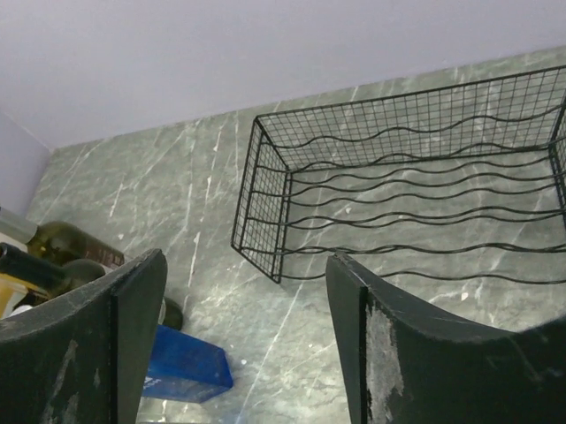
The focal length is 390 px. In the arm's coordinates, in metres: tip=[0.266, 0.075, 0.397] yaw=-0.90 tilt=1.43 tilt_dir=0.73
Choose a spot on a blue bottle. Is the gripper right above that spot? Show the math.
Blue bottle: at (187, 377)
Spot straight below the gripper: (378, 382)
Gap right in the image ~ -0.196 m
Gap up in the image ~ 0.000 m
Image right, in the arm's axes = (cos(yaw), sin(yaw)) = (cos(-0.90), sin(-0.90)) = (0.622, -0.783)
Image up, in the arm's axes = (-sin(yaw), cos(yaw)) = (0.783, 0.622)
Move = gap right * image right + gap up * image up = -0.196 * (0.622, -0.783) + 0.000 * (0.783, 0.622) = (-0.122, 0.153) m
Target = tip + move = (0.266, 0.075) + (-0.122, 0.153) = (0.144, 0.228) m
Distance to move = sqrt((-0.122)**2 + 0.153**2) = 0.196 m
Lined up (within 0.02 m)? 0.196 >= 0.02, so no
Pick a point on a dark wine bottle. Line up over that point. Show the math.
Dark wine bottle: at (57, 278)
Spot straight below the gripper: (378, 382)
Gap right in the image ~ -0.309 m
Gap up in the image ~ 0.093 m
Image right, in the arm's axes = (cos(yaw), sin(yaw)) = (cos(-0.90), sin(-0.90)) = (0.622, -0.783)
Image up, in the arm's axes = (-sin(yaw), cos(yaw)) = (0.783, 0.622)
Move = gap right * image right + gap up * image up = -0.309 * (0.622, -0.783) + 0.093 * (0.783, 0.622) = (-0.119, 0.300) m
Target = tip + move = (0.266, 0.075) + (-0.119, 0.300) = (0.147, 0.375) m
Distance to move = sqrt((-0.119)**2 + 0.300**2) = 0.323 m
Lined up before moving (within 0.02 m)? 0.323 >= 0.02, so no
